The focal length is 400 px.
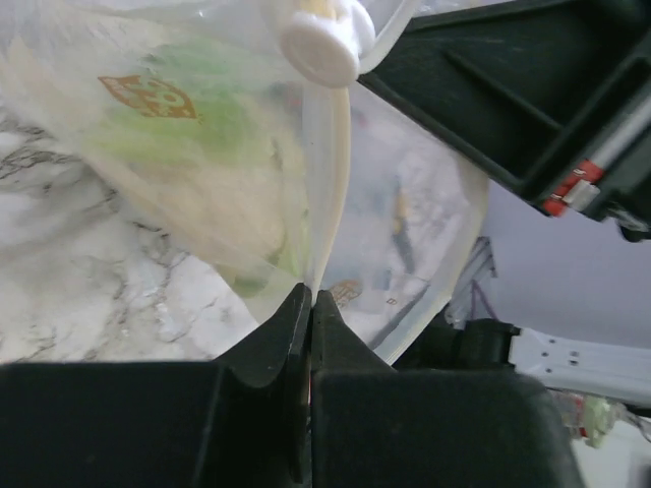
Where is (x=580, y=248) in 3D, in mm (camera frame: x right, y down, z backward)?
(442, -1, -692)

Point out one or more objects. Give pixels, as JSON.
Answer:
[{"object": "pale zipper strip", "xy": [328, 163]}]

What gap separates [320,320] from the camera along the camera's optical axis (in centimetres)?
10.6

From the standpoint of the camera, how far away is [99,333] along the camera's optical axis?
0.921 ft

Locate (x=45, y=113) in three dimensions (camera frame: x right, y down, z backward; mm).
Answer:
(-184, -88, -257)

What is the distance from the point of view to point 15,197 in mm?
246

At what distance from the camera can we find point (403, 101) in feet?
0.45

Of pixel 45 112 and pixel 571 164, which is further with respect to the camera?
pixel 45 112

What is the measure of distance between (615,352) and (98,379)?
51.3 centimetres

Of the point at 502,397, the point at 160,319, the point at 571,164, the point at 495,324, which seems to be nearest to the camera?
the point at 502,397

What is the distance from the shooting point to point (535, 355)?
1.523ft

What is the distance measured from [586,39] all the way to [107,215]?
293 millimetres

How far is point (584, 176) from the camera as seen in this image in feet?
0.42

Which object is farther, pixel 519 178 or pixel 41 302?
pixel 41 302

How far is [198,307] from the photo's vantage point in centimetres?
33.9

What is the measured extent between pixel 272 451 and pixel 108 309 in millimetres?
271

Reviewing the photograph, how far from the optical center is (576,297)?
0.73 m

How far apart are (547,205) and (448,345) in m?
0.45
